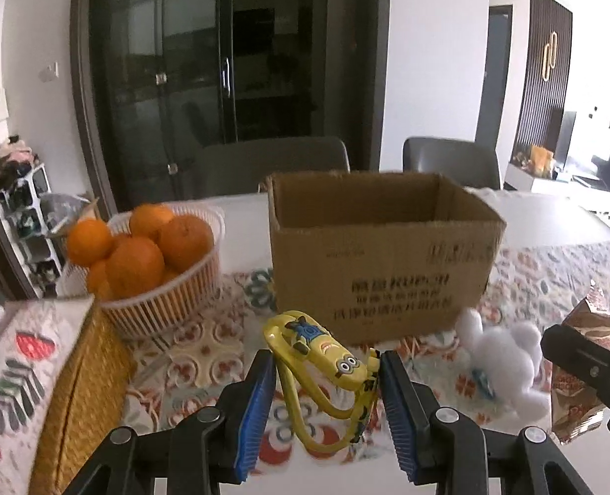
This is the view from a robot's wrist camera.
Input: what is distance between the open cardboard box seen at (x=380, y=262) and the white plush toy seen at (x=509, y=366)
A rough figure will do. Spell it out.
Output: seventeen centimetres
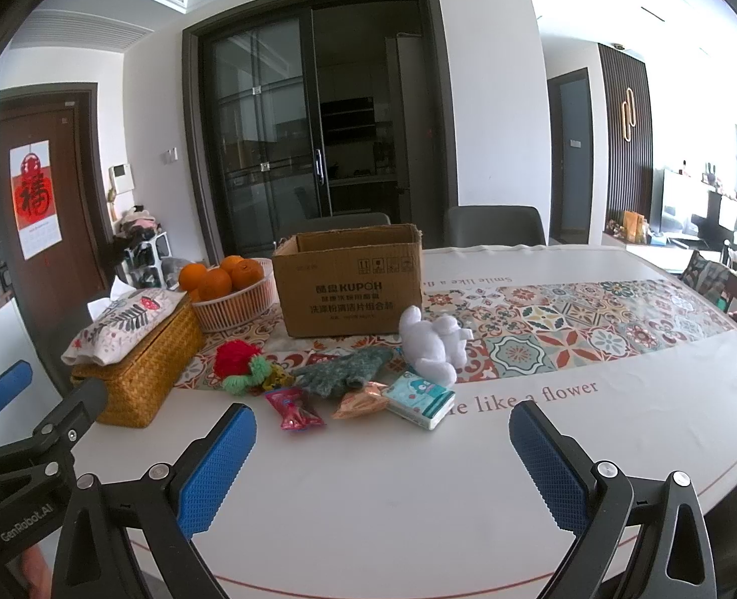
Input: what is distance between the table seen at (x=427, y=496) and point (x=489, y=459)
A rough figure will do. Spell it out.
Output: eight centimetres
